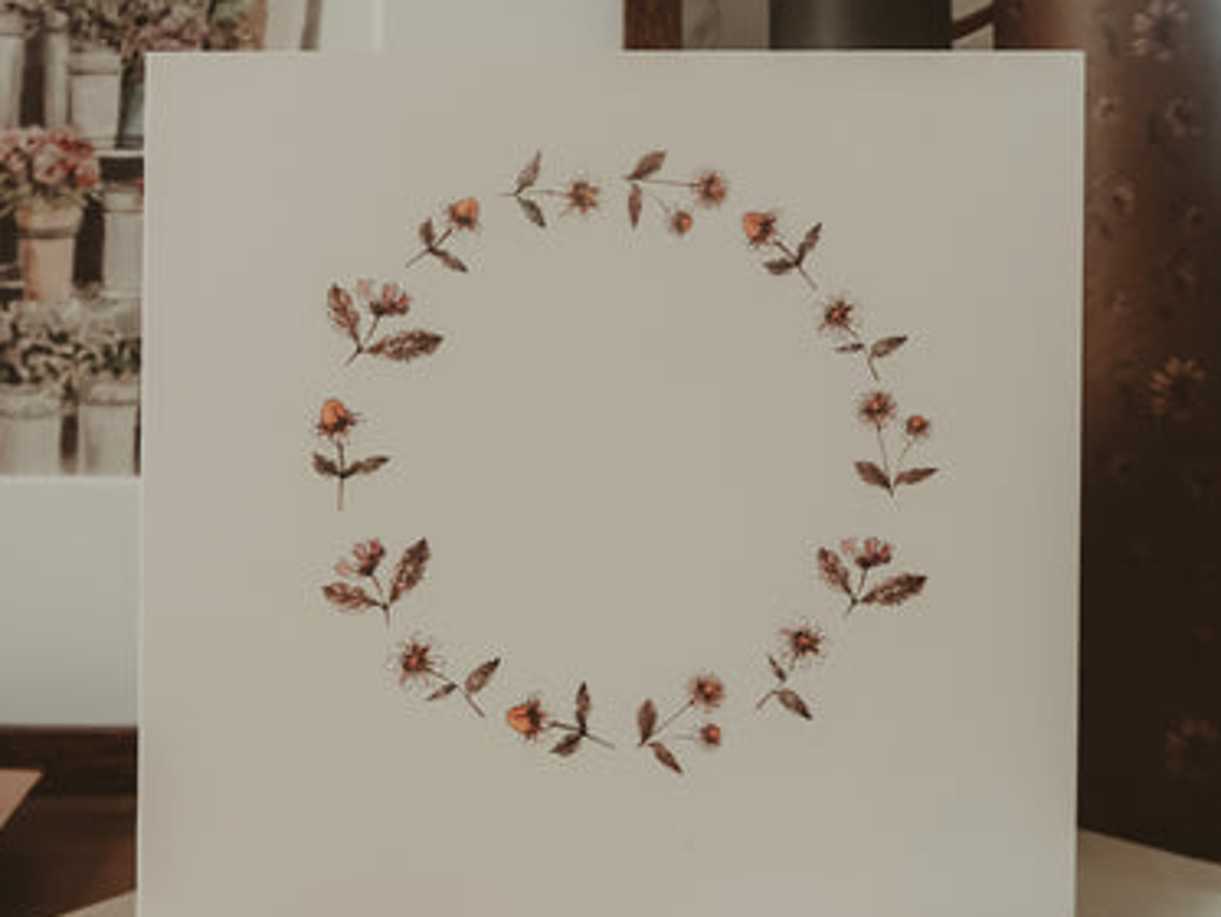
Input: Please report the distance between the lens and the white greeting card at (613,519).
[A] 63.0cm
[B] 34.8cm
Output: B
